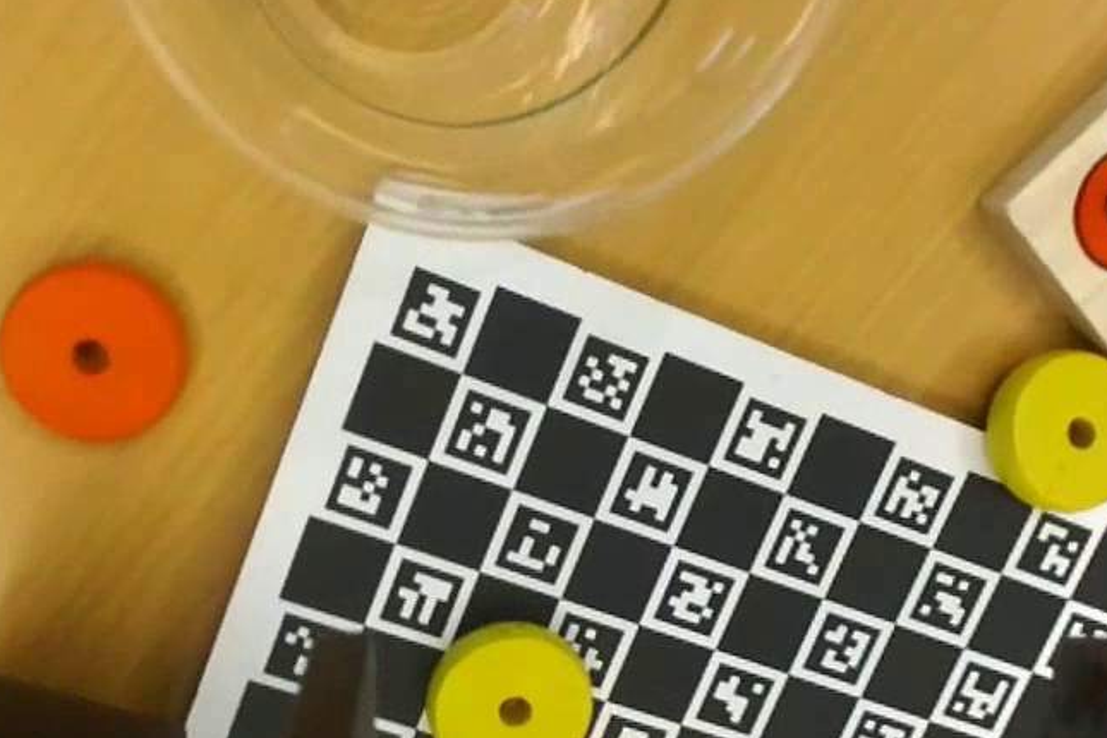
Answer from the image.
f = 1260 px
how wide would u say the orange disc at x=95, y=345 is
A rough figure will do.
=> Roughly 4 centimetres.
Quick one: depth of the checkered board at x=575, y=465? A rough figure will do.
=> Roughly 28 centimetres.
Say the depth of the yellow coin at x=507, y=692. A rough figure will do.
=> The yellow coin at x=507, y=692 sits about 28 centimetres away.
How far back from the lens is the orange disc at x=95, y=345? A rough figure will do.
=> About 26 centimetres from the camera.
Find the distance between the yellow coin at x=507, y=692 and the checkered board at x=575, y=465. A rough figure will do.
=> My estimate is 5 centimetres.
